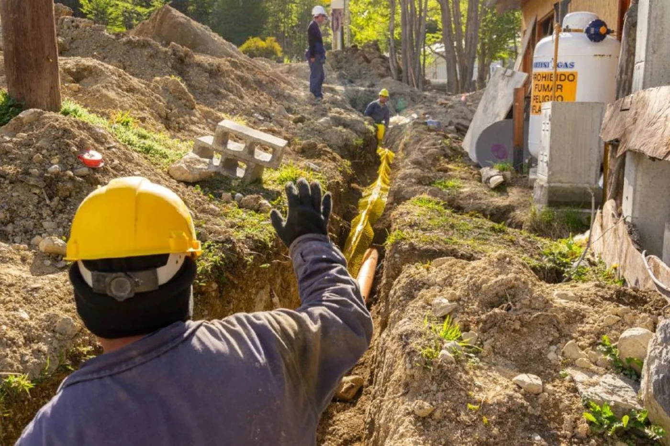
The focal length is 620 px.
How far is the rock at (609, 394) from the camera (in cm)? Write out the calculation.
Endpoints: (567, 372), (641, 403)
Physical span: about 40.6 cm
Span in the image = sqrt((641 - 567)^2 + (403 - 372)^2) = 80 px
Depth = focal length * physical span / span in the image = 620 * 40.6 / 80 = 314.6 cm
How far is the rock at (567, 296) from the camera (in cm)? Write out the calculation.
Endpoints: (553, 294), (577, 297)
Physical span: about 16.3 cm
Span in the image = sqrt((577 - 553)^2 + (297 - 294)^2) = 24 px
Depth = focal length * physical span / span in the image = 620 * 16.3 / 24 = 421.1 cm
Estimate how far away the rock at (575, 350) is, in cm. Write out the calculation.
Endpoints: (569, 341), (583, 358)
Physical span: about 12.5 cm
Span in the image = sqrt((583 - 569)^2 + (358 - 341)^2) = 22 px
Depth = focal length * physical span / span in the image = 620 * 12.5 / 22 = 352.3 cm
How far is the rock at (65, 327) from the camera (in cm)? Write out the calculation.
Endpoints: (54, 328), (77, 328)
Physical span: about 15.1 cm
Span in the image = 77 - 54 = 23 px
Depth = focal length * physical span / span in the image = 620 * 15.1 / 23 = 407.0 cm
